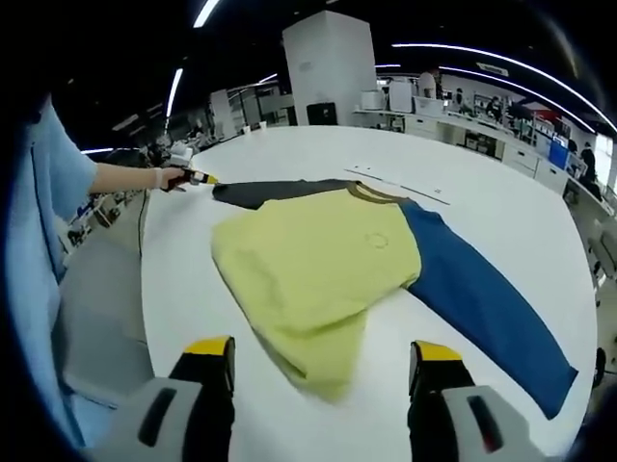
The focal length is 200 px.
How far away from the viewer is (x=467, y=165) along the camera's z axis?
1.707 feet

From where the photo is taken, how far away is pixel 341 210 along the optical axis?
356mm

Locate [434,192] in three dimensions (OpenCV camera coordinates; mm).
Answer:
(254, -117, 386)

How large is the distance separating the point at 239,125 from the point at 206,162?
486.6cm

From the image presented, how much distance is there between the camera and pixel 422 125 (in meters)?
1.673

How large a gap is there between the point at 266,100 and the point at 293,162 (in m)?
5.531

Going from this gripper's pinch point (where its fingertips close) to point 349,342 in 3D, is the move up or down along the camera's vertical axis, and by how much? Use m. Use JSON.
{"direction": "down", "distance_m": 0.040}

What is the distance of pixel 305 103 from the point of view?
253.6 centimetres

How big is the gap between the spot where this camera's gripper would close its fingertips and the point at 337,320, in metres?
0.072

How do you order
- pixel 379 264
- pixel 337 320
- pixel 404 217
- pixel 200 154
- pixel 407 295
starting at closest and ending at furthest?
pixel 337 320, pixel 407 295, pixel 379 264, pixel 404 217, pixel 200 154

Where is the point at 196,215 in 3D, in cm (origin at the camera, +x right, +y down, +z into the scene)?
(-31.8, -7.9, 45.3)

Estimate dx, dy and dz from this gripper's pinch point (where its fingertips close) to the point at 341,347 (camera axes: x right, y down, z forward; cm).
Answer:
(1.1, 4.4, 5.0)

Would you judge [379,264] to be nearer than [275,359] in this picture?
No

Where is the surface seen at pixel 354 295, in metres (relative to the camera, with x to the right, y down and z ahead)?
(0.039, 0.055, 0.219)

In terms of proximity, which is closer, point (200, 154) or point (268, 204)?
point (268, 204)

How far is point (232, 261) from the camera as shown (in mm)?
278

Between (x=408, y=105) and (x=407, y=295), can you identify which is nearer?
(x=407, y=295)

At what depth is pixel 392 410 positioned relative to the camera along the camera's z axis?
0.127 meters

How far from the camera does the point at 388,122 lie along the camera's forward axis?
2290 mm

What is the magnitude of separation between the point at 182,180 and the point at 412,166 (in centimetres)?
67.1

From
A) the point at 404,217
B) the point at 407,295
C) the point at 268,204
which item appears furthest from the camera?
the point at 268,204

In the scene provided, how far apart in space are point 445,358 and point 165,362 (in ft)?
0.959

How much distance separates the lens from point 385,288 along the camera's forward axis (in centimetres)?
21.8

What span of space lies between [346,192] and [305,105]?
2980 millimetres

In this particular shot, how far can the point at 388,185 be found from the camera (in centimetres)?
42.8

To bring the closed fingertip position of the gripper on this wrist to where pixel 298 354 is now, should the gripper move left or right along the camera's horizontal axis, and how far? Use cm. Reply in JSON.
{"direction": "left", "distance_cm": 3.0}

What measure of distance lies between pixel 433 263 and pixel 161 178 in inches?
25.84
